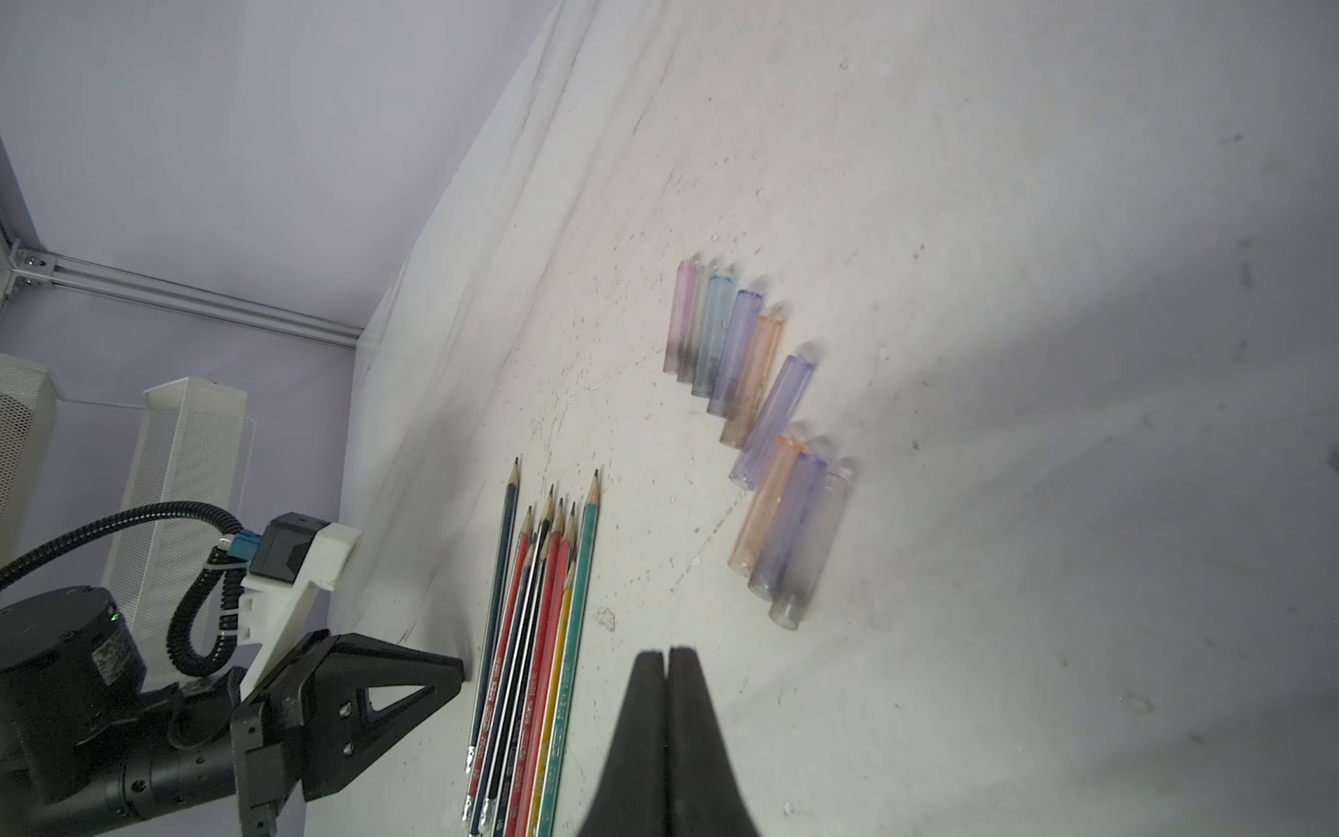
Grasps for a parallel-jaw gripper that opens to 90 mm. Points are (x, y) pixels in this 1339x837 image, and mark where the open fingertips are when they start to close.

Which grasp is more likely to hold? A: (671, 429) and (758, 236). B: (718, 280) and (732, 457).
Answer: A

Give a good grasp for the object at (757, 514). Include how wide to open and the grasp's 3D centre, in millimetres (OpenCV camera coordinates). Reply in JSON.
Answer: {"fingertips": [[667, 405], [798, 314]], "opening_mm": 70, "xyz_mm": [26, -16, 190]}

